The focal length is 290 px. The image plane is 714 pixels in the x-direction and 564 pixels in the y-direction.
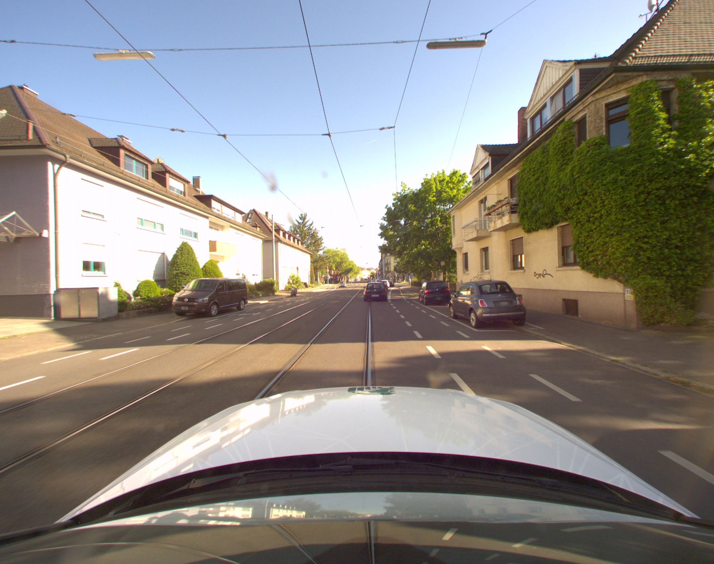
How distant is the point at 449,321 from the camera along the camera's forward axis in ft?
34.0

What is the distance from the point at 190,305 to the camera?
1407 centimetres

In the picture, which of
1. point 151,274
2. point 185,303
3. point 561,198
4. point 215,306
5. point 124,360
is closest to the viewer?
point 124,360

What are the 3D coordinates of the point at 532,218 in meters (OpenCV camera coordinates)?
(7.12, -2.54, 11.26)

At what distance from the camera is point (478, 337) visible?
7421 mm

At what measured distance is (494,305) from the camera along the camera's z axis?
8281 millimetres

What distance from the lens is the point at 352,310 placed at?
46.7 feet

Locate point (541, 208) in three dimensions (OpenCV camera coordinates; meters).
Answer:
(7.04, -2.77, 10.59)

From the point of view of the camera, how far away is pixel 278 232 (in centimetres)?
4625

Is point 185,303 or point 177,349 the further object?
point 185,303

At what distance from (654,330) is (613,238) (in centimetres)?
257

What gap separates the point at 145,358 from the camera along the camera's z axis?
6163 millimetres

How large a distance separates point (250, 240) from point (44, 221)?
793 inches

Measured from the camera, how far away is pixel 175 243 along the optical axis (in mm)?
19903

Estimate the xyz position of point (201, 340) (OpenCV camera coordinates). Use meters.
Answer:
(-4.32, 1.60, 8.17)

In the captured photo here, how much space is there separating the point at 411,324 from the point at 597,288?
5904 millimetres

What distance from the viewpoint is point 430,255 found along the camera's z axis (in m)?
25.2

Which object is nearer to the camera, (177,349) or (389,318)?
(177,349)

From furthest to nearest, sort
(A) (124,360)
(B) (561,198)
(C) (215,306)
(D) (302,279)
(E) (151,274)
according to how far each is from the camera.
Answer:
1. (D) (302,279)
2. (E) (151,274)
3. (C) (215,306)
4. (B) (561,198)
5. (A) (124,360)

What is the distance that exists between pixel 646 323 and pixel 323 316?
10474mm

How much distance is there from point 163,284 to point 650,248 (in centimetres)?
2328

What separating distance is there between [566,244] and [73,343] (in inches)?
661

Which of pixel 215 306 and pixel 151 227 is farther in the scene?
pixel 151 227
